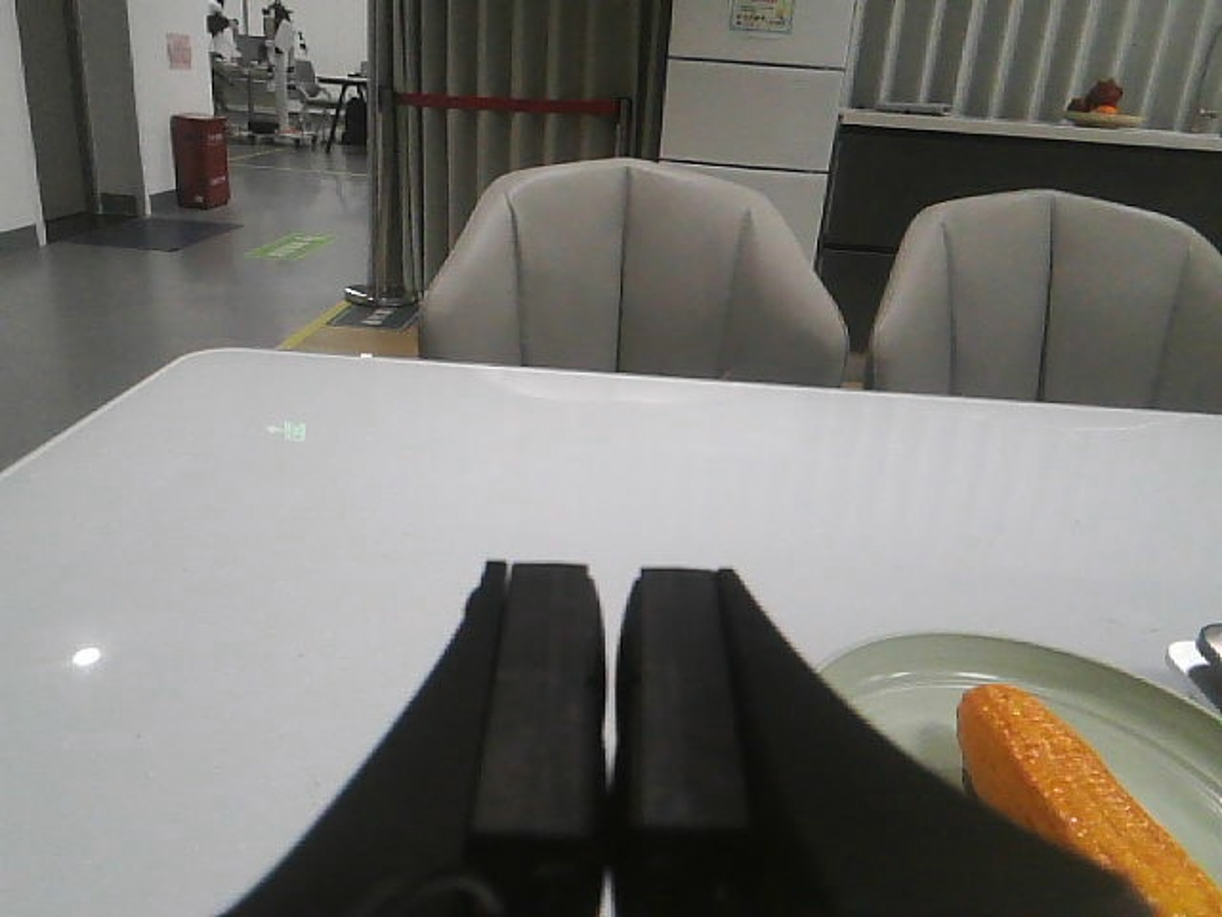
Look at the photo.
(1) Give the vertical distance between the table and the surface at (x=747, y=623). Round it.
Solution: about 8 inches
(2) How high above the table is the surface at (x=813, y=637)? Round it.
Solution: about 0 inches
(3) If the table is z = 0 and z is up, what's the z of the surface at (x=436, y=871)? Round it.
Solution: about 8 inches
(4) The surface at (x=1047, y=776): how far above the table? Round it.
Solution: about 2 inches
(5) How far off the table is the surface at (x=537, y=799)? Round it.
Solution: about 8 inches
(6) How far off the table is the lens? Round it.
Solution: about 11 inches
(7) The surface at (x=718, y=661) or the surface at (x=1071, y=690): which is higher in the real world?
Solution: the surface at (x=718, y=661)
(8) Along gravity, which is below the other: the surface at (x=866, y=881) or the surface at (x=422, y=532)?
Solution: the surface at (x=422, y=532)
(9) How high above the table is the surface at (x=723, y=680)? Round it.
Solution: about 8 inches
